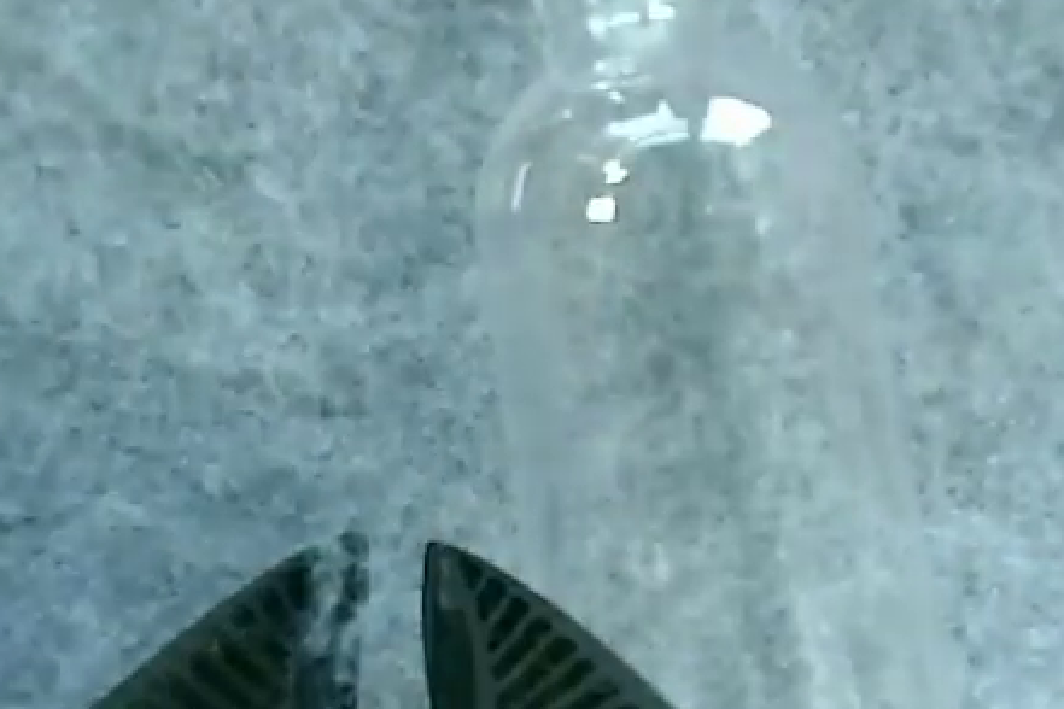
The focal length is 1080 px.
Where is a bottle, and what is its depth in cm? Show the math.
Pixel: (712, 476)
Edge pixels: (512, 480), (894, 405)
Size in pixels = √((894 − 512)² + (480 − 405)²) = 389 px
Actual size ≈ 5.1 cm
Depth = focal length × actual size ÷ size in pixels = 1080 × 5.1 ÷ 389 = 14.2 cm
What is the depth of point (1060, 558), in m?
0.143
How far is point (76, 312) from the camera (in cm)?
13.0
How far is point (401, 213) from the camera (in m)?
0.137
